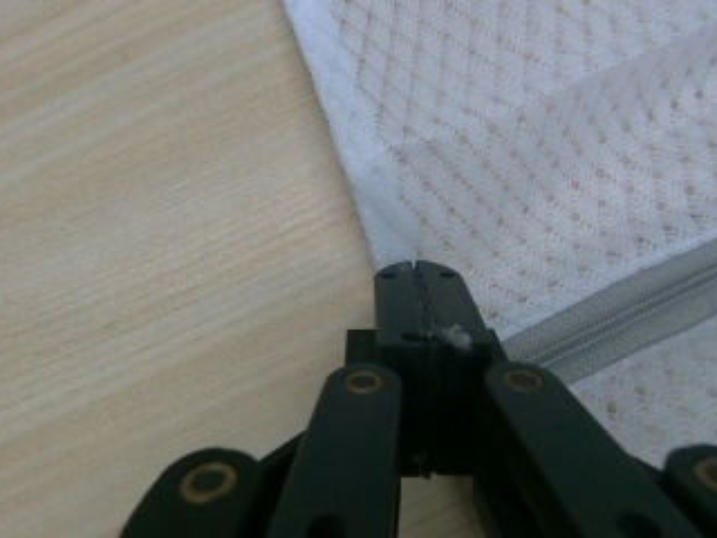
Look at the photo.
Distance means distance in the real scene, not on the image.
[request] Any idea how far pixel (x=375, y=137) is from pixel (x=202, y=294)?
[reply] 0.058 m
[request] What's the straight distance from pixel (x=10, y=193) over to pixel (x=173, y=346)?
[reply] 0.057 m
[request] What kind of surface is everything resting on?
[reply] It is a light surface with a wood-grain pattern.
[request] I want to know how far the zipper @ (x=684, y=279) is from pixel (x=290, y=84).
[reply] 0.110 m
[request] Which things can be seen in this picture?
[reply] There is a black gripper, a white mesh fabric item with a grey zipper, and a light wood-grain surface.
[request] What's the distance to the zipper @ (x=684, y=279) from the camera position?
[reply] 0.116 m
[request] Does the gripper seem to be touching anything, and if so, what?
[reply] The closed gripper tips are at the edge of the white mesh fabric, and they may be touching it.
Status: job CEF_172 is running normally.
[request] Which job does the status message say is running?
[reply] The status message says job CEF_172 is running.
